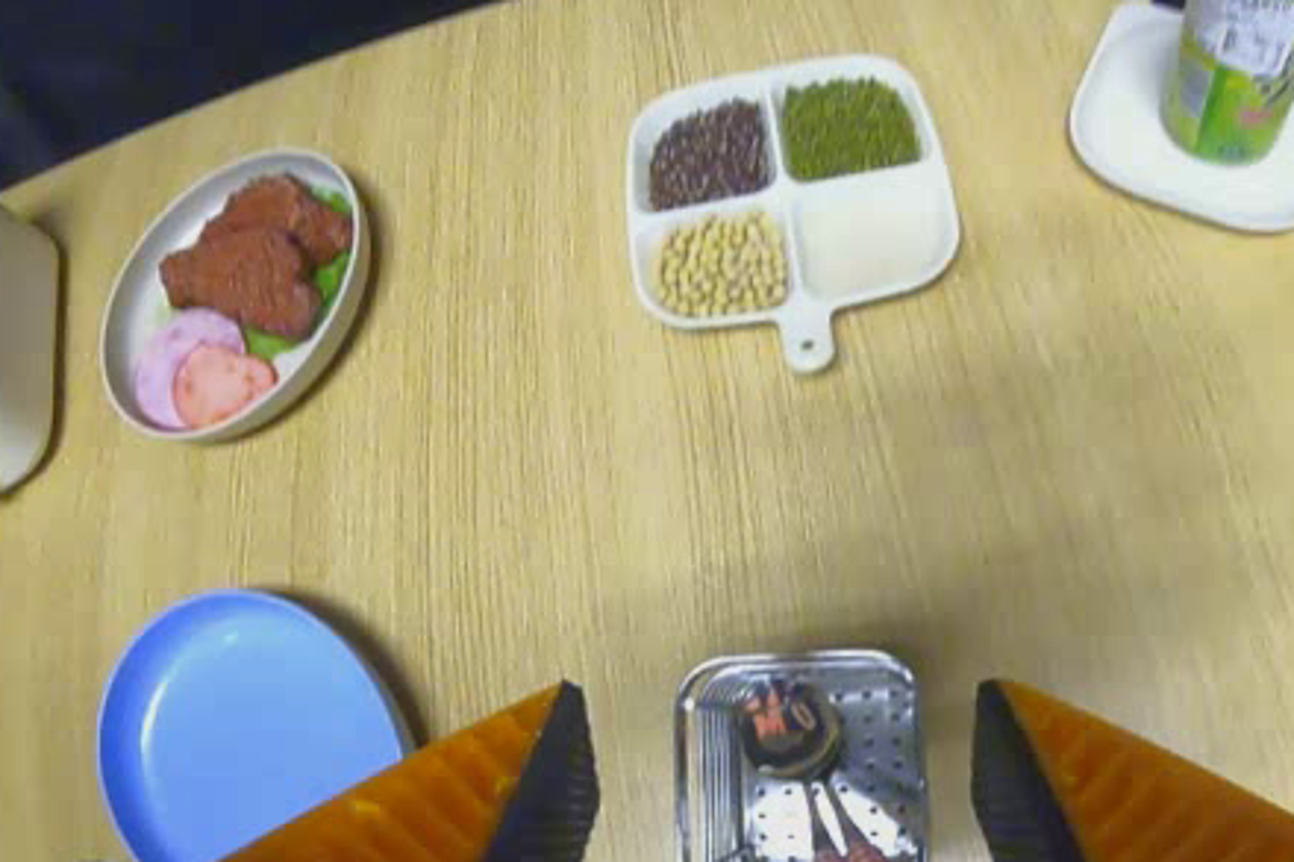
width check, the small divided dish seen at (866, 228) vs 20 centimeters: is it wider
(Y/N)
N
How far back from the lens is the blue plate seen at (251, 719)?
about 37.2 centimeters
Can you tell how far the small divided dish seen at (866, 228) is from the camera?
about 44.3 centimeters
